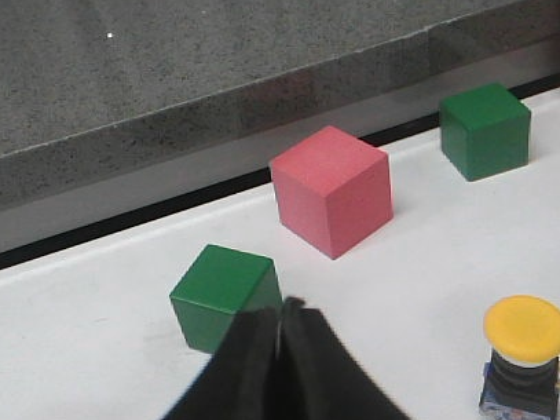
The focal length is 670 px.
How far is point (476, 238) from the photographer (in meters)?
0.475

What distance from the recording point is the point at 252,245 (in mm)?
507

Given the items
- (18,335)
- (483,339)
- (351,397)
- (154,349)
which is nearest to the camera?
(351,397)

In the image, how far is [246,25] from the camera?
586mm

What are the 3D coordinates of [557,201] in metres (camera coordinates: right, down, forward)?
(0.200, -0.006, 0.490)

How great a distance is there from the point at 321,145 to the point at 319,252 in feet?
0.256

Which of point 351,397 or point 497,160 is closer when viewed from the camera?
point 351,397

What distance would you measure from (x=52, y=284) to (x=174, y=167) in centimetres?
12.7

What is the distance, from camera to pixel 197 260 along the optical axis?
431 millimetres

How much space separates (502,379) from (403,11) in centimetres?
32.7

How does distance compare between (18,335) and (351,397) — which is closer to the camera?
(351,397)

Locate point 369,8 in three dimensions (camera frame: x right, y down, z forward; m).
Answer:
(0.076, -0.171, 0.573)

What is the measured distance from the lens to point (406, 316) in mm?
434

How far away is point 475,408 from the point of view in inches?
14.93

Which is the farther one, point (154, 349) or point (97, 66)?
point (97, 66)

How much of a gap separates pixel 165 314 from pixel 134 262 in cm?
6.5

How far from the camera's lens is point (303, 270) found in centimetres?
47.9

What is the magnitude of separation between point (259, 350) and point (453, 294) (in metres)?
0.357

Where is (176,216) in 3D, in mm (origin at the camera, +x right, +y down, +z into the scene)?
(-84, 6, 546)

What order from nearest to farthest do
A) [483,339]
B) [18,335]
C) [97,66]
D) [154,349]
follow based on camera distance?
[483,339] < [154,349] < [18,335] < [97,66]

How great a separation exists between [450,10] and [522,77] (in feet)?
0.287

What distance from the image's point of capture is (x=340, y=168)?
0.462 meters

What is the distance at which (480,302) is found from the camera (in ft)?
1.420
